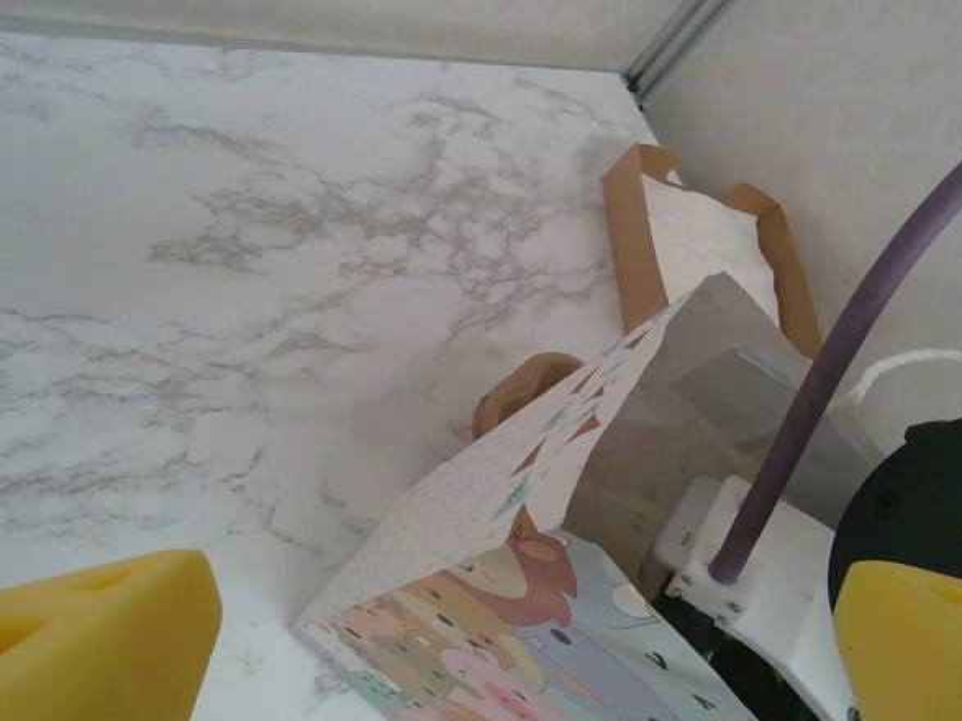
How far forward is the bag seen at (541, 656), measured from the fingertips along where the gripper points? 0.052 m
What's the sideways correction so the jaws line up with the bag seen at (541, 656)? Right: 0.004 m
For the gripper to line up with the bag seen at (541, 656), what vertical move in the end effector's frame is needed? Down: 0.081 m
